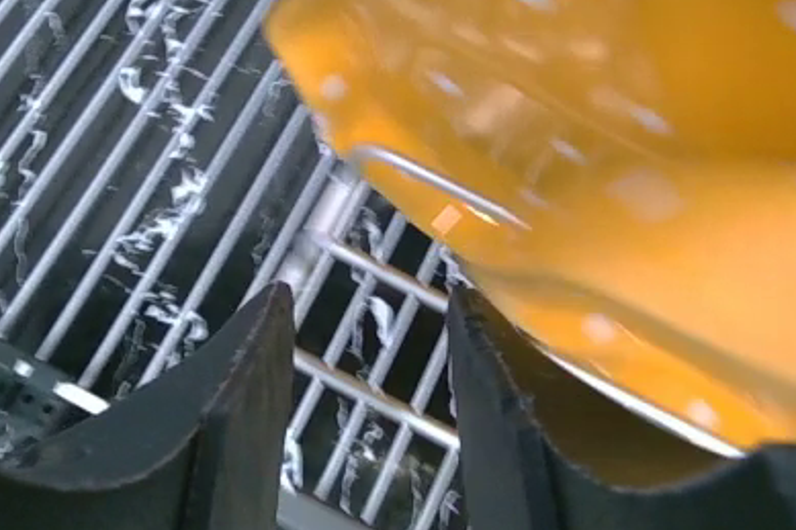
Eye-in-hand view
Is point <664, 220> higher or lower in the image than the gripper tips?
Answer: higher
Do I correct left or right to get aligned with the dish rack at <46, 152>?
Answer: left
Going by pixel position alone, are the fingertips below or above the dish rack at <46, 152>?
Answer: below
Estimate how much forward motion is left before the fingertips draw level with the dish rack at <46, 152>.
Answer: 0.223 meters
